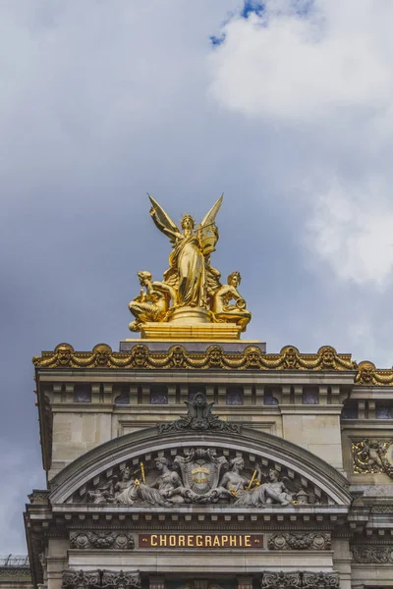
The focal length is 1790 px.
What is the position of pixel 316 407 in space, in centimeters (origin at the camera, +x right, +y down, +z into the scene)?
(381, 359, 5653)

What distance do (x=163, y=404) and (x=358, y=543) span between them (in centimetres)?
747

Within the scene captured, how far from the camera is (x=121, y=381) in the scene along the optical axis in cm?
5616

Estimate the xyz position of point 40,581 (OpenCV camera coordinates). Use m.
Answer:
(-5.20, 9.59, 59.69)

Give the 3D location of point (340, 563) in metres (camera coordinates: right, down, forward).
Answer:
(4.33, 8.12, 53.84)

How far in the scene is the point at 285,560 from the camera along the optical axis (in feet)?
175

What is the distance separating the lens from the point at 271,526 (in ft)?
176

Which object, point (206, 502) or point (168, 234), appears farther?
point (168, 234)

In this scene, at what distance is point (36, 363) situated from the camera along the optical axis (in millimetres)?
56219

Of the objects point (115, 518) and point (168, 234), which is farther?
point (168, 234)

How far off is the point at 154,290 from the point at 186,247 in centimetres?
193

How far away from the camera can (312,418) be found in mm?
56406

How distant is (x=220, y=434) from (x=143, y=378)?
3305 mm

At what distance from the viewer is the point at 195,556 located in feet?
175

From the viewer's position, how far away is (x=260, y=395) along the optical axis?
56.5 metres

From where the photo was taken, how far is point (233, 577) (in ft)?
175

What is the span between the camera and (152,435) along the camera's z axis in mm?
54469

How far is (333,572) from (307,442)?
4651 millimetres

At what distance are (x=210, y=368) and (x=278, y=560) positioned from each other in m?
6.67

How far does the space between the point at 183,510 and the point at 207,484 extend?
1.25m
